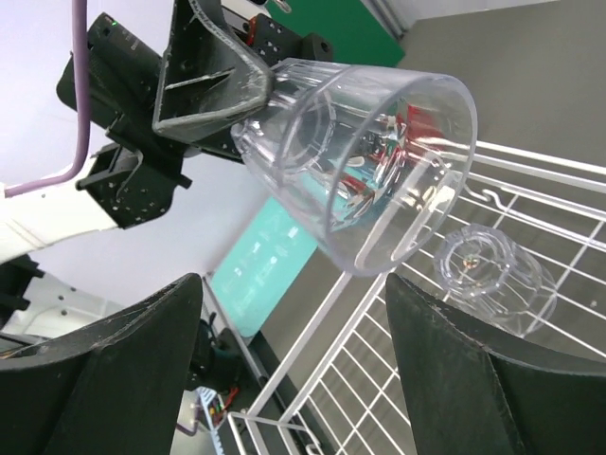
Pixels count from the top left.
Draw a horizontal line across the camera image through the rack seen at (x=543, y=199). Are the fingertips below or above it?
below

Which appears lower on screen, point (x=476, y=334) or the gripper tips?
point (x=476, y=334)

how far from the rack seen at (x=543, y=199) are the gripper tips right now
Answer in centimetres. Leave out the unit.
36.5

